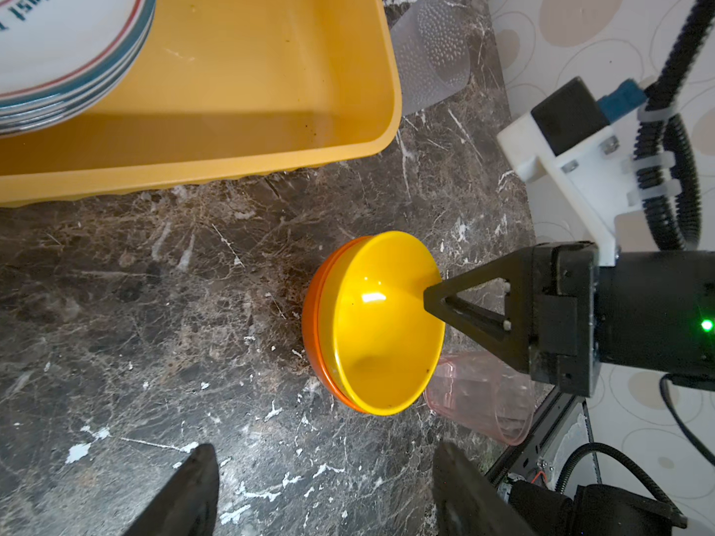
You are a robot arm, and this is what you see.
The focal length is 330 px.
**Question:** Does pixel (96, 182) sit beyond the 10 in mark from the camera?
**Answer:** No

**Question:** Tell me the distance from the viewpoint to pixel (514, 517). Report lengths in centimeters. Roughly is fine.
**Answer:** It's roughly 7 cm from the lens.

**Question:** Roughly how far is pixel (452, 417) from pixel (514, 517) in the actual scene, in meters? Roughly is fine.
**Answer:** Approximately 0.27 m.

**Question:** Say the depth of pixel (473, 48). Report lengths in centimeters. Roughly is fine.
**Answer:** It's 49 cm away.

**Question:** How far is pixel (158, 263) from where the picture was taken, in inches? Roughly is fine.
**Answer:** Estimated at 7 in.

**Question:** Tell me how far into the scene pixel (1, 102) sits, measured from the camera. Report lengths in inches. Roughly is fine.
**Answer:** Looks like 5 in.

